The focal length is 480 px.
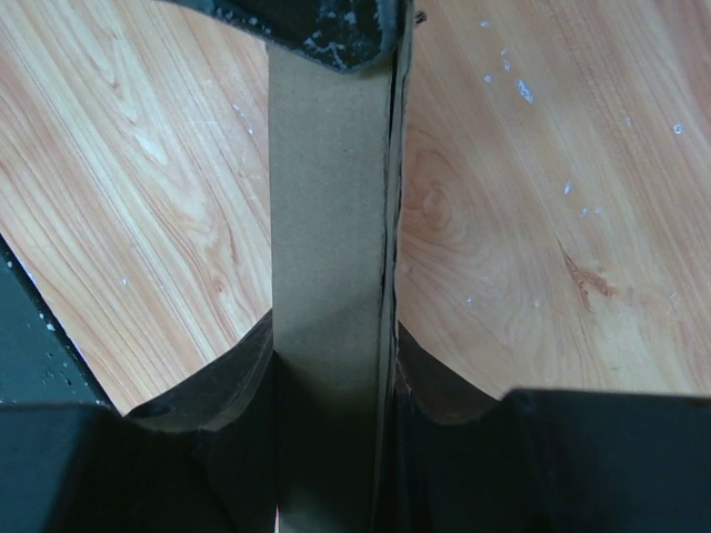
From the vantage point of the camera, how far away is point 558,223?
179 mm

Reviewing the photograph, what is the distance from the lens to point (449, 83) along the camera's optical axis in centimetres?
17.1

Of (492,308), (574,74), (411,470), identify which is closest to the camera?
(411,470)

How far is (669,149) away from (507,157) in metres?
0.06

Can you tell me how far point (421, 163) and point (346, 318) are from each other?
0.324 feet

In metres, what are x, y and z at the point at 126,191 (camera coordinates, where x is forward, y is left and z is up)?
(0.187, 0.093, 0.030)

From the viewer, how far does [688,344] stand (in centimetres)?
18.7

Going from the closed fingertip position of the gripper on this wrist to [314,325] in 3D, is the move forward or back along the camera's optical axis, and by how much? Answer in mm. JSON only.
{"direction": "back", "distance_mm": 52}

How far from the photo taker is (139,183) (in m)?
0.19

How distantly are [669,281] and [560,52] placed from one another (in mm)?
93

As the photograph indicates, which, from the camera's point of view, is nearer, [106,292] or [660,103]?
[660,103]

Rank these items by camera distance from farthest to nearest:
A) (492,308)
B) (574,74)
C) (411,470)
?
(492,308) → (574,74) → (411,470)

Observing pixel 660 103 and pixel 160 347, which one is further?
pixel 160 347

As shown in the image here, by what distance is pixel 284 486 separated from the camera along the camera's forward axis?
0.347 feet

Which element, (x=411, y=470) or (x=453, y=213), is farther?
(x=453, y=213)

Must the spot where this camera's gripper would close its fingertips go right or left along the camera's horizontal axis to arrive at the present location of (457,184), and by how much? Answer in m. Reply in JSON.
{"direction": "right", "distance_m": 0.052}

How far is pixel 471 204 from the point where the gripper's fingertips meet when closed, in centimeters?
7.7

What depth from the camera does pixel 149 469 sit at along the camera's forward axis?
44 mm

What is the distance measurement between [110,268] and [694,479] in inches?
8.10

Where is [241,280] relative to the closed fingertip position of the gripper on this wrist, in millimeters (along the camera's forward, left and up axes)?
(43, 32, 11)

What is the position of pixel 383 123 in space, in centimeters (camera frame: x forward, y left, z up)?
(8.3, -0.5, 2.5)

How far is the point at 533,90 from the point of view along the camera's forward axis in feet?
0.56

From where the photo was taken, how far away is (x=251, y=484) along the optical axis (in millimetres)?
80

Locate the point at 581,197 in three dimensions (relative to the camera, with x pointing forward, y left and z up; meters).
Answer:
(0.177, -0.082, 0.025)

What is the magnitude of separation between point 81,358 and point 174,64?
0.437ft

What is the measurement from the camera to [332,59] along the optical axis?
72mm

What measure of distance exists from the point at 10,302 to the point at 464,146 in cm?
20.1
